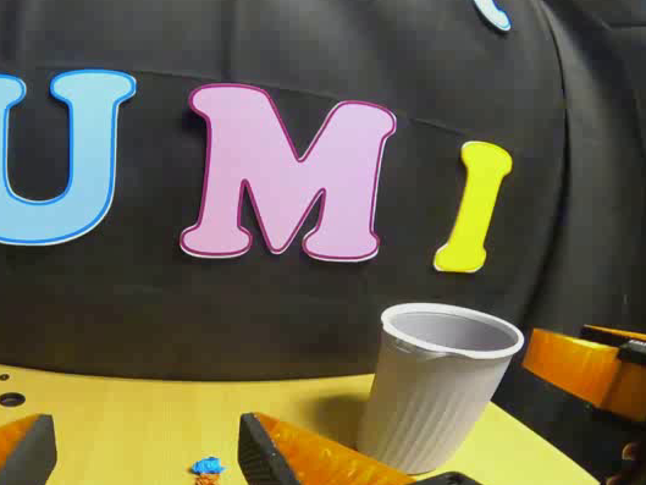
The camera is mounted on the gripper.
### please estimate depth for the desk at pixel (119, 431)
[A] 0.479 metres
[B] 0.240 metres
A

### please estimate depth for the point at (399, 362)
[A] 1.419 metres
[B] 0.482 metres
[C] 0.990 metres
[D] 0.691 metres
B

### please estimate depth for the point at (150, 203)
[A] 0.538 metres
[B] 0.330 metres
A

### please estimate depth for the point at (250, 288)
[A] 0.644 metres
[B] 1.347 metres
A

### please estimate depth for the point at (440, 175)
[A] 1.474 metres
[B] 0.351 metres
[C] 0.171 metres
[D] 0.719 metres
D

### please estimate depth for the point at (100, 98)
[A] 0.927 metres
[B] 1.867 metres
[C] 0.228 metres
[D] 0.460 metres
D

